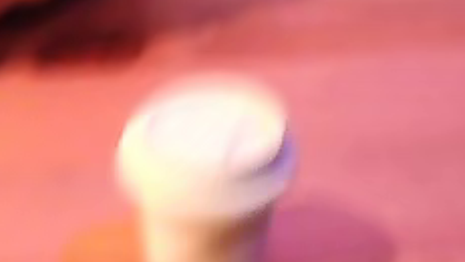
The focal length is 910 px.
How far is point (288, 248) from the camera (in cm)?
22.1
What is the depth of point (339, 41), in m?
0.30
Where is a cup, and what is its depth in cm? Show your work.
Location: (204, 152)
Edges: (139, 212), (291, 173)
Size in pixels = √((291 - 139)² + (212 - 173)²) = 157 px
Real size ≈ 3.1 cm
Depth = focal length · real size / size in pixels = 910 · 3.1 / 157 = 18.0 cm
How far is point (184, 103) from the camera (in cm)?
19.1
